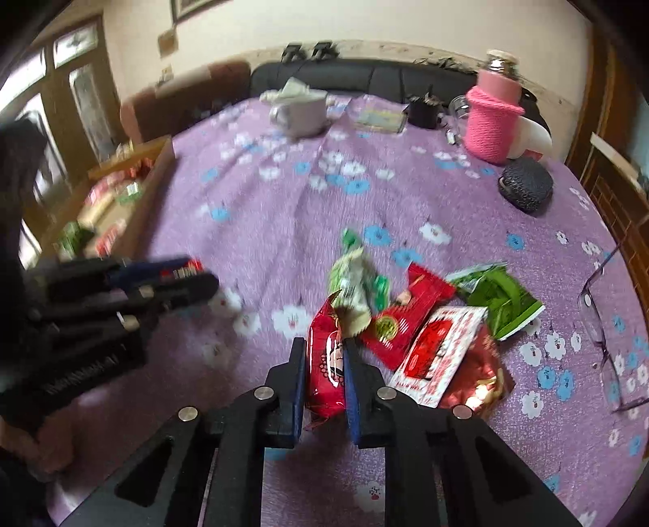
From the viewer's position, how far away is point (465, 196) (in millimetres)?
226

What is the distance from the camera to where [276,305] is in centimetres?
16.3

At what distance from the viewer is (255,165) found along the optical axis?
28.2cm

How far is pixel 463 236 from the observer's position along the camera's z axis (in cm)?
19.0

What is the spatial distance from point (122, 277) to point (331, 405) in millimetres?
136

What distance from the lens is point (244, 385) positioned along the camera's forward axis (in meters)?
0.129

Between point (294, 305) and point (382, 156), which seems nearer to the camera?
point (294, 305)

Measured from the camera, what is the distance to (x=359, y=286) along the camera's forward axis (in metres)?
0.144

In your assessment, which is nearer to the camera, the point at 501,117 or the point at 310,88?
the point at 501,117

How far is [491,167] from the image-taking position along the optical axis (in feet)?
0.909

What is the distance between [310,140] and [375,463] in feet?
1.232

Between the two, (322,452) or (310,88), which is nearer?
(322,452)

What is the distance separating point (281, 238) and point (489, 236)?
0.187 m

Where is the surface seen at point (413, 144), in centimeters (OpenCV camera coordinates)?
(13.8, -20.2, 31.4)

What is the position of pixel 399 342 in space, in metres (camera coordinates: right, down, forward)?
(0.044, 0.035, 0.130)

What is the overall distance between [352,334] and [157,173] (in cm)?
32.2

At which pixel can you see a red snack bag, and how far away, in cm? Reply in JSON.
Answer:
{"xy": [327, 365], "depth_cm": 10.7}

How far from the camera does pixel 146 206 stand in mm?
231
